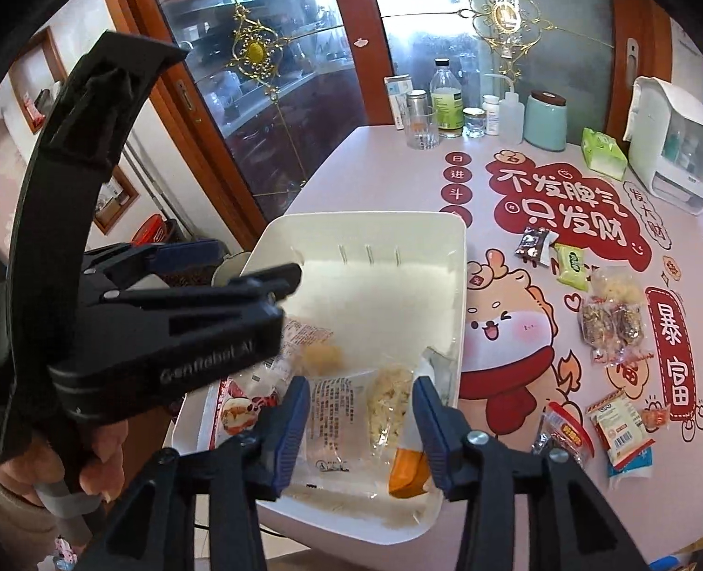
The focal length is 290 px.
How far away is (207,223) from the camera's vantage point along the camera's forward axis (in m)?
1.29

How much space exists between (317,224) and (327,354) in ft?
0.54

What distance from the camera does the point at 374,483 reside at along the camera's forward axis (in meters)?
0.19

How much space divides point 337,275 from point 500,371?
24.0 cm

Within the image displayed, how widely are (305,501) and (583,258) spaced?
0.46 meters

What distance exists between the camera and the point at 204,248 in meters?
0.18

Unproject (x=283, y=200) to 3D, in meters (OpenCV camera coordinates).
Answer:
(-0.289, -0.364, 1.150)

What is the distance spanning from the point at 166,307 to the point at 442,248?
0.991ft

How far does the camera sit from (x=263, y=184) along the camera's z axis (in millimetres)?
1097

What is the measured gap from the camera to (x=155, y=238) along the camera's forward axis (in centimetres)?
98.7

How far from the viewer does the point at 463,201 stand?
43.2cm

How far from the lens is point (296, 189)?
107.9 centimetres

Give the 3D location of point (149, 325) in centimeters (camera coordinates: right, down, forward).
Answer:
(-6.1, 1.0, 7.0)

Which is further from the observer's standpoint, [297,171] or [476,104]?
[297,171]

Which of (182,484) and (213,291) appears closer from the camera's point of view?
(182,484)

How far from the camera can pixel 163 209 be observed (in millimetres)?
1123

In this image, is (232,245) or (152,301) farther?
(232,245)

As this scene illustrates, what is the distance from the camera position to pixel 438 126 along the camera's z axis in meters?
0.57

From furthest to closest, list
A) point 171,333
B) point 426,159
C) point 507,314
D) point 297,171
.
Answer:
point 297,171 > point 426,159 > point 507,314 > point 171,333

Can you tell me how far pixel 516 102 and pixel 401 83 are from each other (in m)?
0.28

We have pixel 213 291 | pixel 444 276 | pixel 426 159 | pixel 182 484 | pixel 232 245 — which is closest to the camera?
pixel 182 484

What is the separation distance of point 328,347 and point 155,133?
1.25m

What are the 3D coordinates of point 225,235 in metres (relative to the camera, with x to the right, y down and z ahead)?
(-0.643, -0.262, 1.339)
